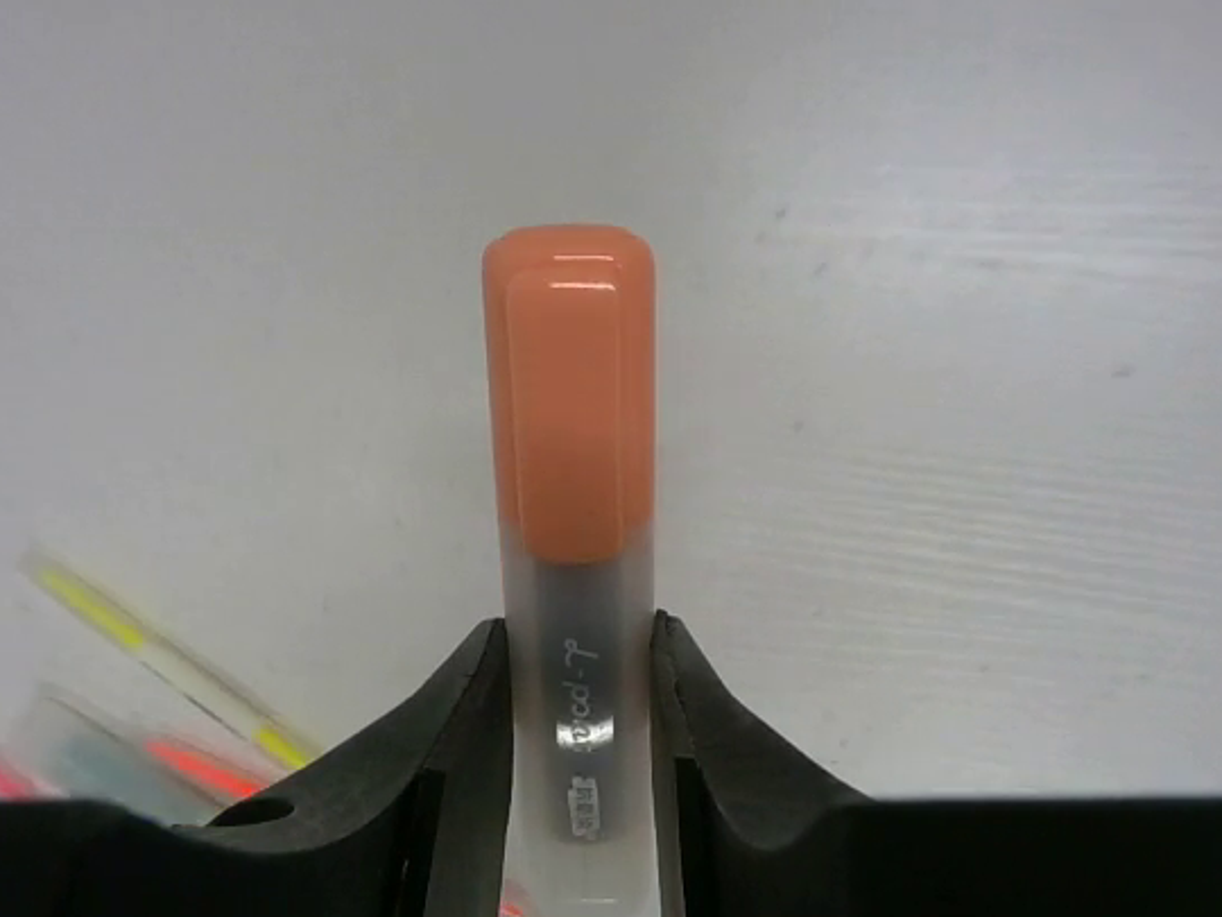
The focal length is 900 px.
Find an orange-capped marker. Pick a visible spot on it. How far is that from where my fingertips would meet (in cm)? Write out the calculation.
Where the fingertips would meet: at (586, 638), depth ≈ 14.9 cm
Orange-capped marker: at (564, 288), depth ≈ 11.4 cm
Forward = object depth − fingertip depth = 11.4 − 14.9 = -3.5 cm
Right of the fingertips ≈ -0.2 cm
Down from the fingertips ≈ -4.9 cm
Total distance = √(forward² + right² + down²) = √((-3.5)² + (-0.2)² + (-4.9)²) = 6.0 cm
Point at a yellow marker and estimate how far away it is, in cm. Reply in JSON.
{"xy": [198, 684], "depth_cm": 29.9}
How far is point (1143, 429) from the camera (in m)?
0.244
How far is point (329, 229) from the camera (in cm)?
27.5
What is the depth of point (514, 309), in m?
0.115
